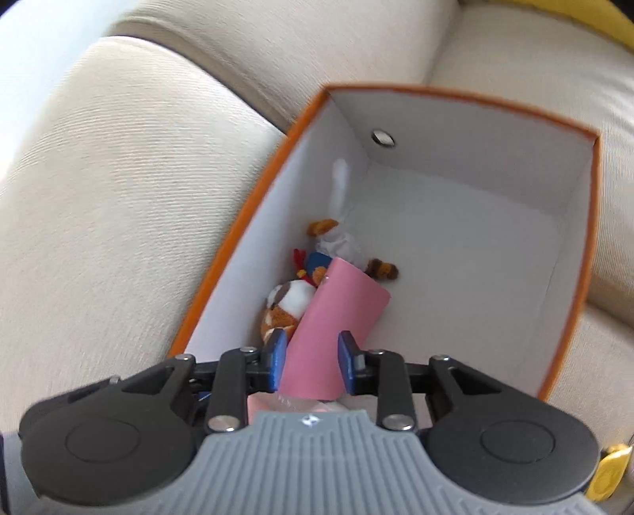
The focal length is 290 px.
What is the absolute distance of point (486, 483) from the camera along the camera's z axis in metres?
0.036

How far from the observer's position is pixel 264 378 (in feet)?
0.295

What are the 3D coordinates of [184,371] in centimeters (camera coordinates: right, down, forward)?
(-4.1, 2.9, 7.7)

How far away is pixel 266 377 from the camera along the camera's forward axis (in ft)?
0.296

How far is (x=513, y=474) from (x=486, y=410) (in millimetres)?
19

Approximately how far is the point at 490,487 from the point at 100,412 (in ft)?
0.276

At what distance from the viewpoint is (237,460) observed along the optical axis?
0.044 meters

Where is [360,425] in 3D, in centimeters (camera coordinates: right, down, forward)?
(0.8, 3.2, 5.6)

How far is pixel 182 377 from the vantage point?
0.072 m

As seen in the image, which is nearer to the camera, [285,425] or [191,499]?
[191,499]

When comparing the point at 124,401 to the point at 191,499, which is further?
the point at 124,401

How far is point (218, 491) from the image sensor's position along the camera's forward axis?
0.123 feet

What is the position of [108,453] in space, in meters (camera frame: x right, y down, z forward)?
(-0.044, 0.037, 0.039)

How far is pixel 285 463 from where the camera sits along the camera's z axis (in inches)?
1.76

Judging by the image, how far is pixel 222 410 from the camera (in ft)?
0.198

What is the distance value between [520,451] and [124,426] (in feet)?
0.275

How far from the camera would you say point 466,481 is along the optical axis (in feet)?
0.123

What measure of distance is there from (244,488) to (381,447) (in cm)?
2.7

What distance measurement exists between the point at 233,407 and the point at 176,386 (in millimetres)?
18
